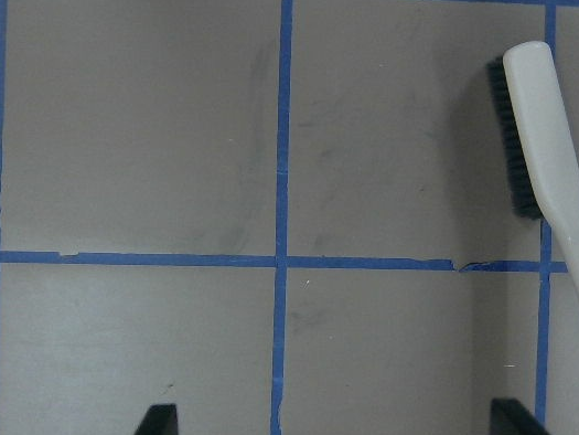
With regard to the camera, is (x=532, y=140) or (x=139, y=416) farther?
(x=139, y=416)

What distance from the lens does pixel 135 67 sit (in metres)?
0.435

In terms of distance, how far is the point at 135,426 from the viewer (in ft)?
1.436

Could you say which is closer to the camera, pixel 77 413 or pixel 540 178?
pixel 540 178

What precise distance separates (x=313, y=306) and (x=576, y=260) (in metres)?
0.211

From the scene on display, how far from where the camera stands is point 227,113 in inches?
17.29

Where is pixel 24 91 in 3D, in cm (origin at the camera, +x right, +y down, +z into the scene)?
(-22.1, -10.6, 43.1)

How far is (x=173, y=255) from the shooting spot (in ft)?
1.437

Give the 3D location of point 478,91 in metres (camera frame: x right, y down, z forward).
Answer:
(0.165, -0.110, 0.449)

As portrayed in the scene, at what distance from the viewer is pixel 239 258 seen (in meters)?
0.441

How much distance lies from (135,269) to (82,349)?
82mm

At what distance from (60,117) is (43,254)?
0.116 meters

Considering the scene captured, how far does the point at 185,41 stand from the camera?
1.434 feet

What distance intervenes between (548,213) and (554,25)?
0.575 feet

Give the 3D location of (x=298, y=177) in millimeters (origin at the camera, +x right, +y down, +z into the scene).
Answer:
(8, -35, 443)

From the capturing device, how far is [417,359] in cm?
44.8

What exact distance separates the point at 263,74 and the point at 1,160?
0.758ft

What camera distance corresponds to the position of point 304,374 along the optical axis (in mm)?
444

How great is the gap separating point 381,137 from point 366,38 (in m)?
0.086

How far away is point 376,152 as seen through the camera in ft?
1.463

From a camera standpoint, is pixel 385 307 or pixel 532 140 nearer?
pixel 532 140
